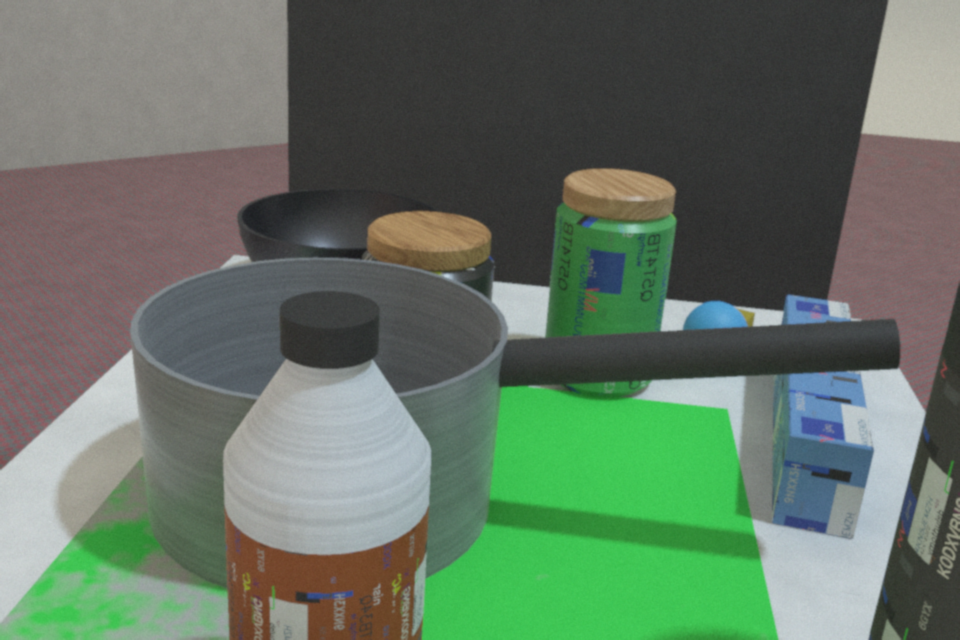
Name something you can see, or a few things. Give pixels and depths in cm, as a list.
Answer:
- jar (610, 260): 59.8 cm

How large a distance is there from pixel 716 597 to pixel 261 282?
0.275 meters

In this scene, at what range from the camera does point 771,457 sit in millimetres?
581

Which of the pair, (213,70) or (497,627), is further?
(213,70)

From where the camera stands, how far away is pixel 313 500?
303mm

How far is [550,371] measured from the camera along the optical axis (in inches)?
18.09

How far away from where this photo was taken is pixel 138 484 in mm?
515

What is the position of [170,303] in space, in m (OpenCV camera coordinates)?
(-0.150, -0.008, 0.504)

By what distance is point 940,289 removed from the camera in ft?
9.264

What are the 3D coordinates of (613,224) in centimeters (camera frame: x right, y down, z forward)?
(7.6, -5.4, 59.3)

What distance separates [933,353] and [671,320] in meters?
1.875

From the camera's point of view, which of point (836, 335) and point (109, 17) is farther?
point (109, 17)

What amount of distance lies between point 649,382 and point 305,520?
37.5 centimetres

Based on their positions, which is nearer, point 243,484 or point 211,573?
point 243,484

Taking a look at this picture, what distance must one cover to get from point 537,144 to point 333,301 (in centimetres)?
66.5

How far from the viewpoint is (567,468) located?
55.5 cm

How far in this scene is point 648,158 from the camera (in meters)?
0.952

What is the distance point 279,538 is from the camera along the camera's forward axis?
12.17 inches
